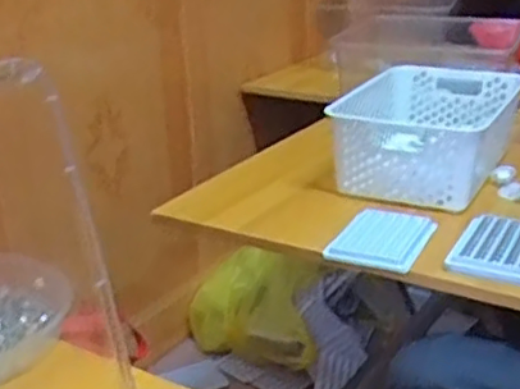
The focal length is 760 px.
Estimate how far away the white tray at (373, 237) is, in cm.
87.0
